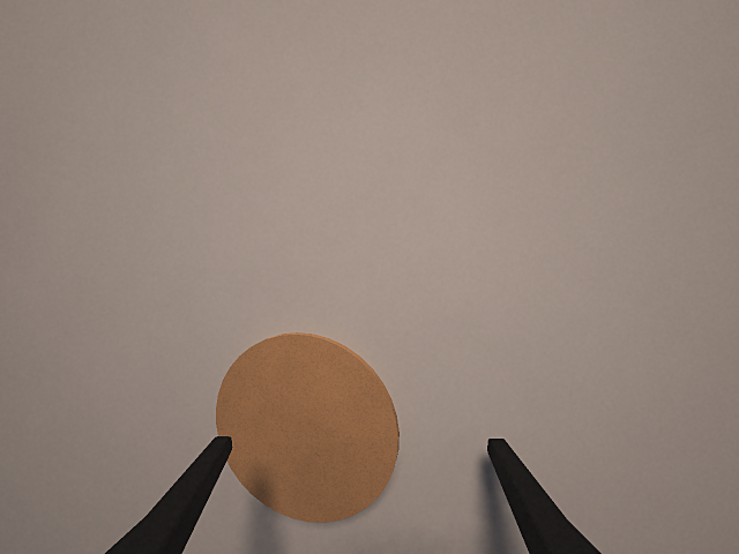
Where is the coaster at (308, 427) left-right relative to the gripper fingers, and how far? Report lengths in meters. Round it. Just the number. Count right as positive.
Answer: -0.03
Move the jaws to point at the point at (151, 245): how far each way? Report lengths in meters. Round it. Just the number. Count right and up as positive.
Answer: [-0.12, 0.07]
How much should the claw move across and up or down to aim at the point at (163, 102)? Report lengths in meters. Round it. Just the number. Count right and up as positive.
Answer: [-0.11, 0.15]
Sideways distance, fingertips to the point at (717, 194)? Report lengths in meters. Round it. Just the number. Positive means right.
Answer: 0.14
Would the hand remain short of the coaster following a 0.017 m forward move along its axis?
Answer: Yes.
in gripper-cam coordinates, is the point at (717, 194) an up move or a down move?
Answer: up
